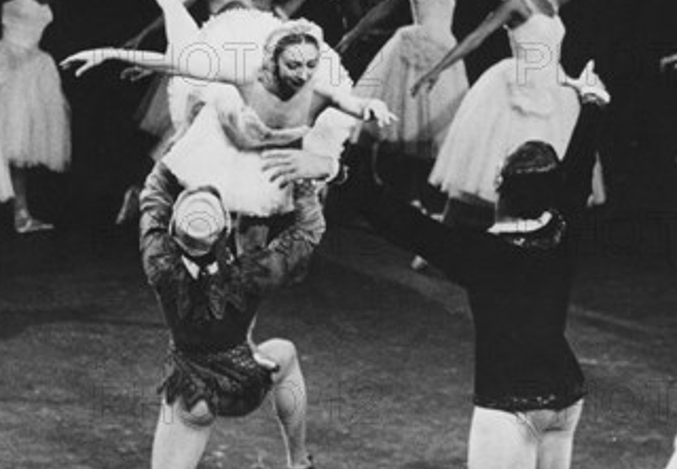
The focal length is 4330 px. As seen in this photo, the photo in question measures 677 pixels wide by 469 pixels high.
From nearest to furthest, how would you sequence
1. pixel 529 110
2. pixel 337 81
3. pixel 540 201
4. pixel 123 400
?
pixel 540 201
pixel 337 81
pixel 123 400
pixel 529 110

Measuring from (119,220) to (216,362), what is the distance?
5.65 metres

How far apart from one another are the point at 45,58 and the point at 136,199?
71 centimetres

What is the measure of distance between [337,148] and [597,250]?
6059mm

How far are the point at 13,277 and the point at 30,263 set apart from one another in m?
0.40

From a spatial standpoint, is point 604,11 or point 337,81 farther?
point 604,11

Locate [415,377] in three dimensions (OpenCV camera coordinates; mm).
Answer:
(254, 470, 14272)

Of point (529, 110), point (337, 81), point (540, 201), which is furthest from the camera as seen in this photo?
point (529, 110)

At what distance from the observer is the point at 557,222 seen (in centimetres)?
984

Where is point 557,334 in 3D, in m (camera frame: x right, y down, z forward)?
(0.50, 0.23, 9.82)

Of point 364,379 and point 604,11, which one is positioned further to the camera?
point 604,11

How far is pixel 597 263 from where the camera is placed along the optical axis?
16.9 metres

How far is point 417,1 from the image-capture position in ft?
58.2

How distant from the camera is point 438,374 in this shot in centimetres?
1432

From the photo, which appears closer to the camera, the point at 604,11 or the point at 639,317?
the point at 639,317

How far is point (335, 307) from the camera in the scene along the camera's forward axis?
1564cm

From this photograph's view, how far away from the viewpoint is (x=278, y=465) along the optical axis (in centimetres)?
1290

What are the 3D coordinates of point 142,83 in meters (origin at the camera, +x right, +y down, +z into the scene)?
(-0.86, -0.67, 19.09)

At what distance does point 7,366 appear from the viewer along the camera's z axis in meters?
14.4

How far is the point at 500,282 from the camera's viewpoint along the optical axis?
976cm

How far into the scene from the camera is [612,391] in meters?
14.1

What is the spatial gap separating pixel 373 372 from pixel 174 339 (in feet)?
8.17

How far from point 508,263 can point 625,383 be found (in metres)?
4.57
